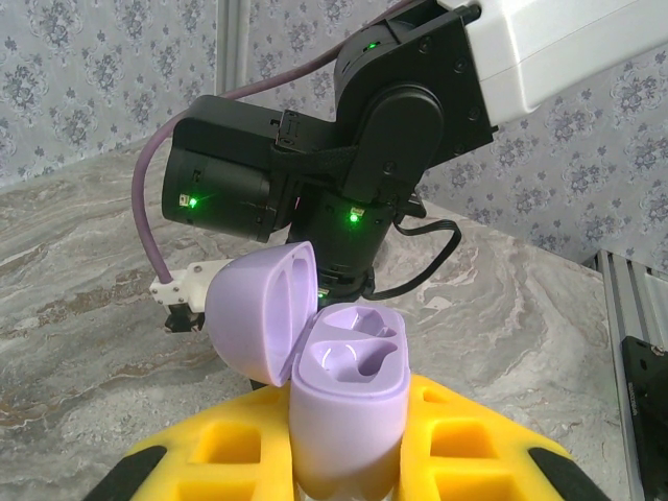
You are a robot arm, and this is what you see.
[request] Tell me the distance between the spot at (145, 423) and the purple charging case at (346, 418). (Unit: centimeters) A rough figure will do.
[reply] My estimate is 30 cm.
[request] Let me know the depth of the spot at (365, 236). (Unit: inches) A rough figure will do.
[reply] The spot at (365, 236) sits about 8 in away.
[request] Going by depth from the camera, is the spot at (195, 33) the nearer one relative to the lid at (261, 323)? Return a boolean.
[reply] false
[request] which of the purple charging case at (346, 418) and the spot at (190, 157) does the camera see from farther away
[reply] The spot at (190, 157) is the farther one.
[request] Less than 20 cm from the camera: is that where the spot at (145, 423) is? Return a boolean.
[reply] false
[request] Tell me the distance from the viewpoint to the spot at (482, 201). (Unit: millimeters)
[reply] Roughly 694 mm from the viewpoint.
